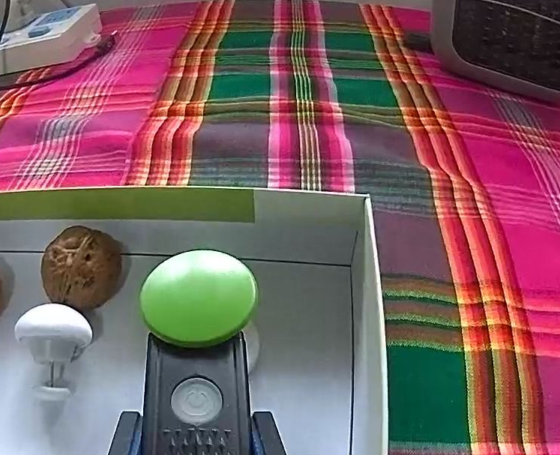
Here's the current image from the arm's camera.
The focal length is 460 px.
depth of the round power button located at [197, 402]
About 10.5 centimetres.
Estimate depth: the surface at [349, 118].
About 24.4 centimetres.
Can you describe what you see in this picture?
A dark gripper with a round power button is at a green, rounded object over a white box that also holds a brown, walnut-like object and a white knob-shaped piece, all on a bright plaid cloth.
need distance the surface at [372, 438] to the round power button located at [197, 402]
About 4.4 centimetres.
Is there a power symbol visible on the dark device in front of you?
Yes, there is a power symbol on its round grey button.
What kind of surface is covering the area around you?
A colourful plaid cloth
